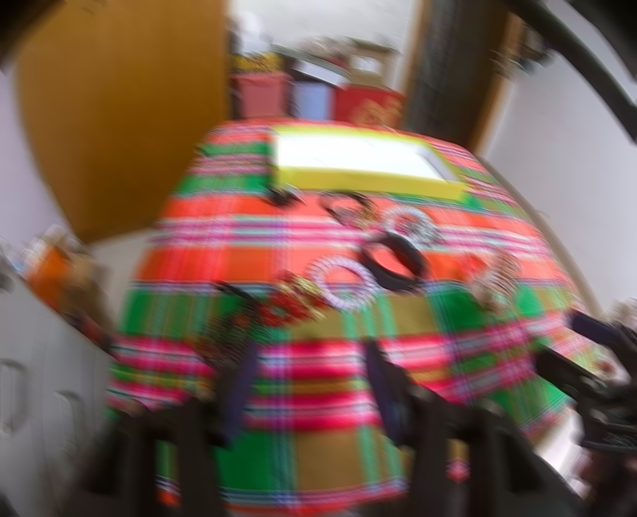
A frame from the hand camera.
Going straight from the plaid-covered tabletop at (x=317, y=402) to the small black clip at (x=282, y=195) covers 20.4 cm.
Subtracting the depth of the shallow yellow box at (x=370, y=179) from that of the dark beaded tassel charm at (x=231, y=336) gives -12.1 cm.
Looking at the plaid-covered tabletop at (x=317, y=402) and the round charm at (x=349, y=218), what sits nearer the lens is the plaid-covered tabletop.
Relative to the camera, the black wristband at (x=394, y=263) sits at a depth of 23.7 cm.
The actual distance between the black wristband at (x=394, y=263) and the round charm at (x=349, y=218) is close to 6.6 cm.
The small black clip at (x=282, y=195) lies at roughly 26.4 cm from the camera.
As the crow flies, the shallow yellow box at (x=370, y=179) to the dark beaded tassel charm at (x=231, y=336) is 23.3 cm.
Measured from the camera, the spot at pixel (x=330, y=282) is 21.5 cm away.
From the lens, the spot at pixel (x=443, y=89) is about 144.1 cm away.
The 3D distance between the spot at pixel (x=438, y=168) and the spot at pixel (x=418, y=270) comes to 26.3 cm.
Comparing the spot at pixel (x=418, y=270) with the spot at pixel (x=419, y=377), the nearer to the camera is the spot at pixel (x=419, y=377).
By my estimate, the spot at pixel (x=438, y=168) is 38.6 cm from the camera.
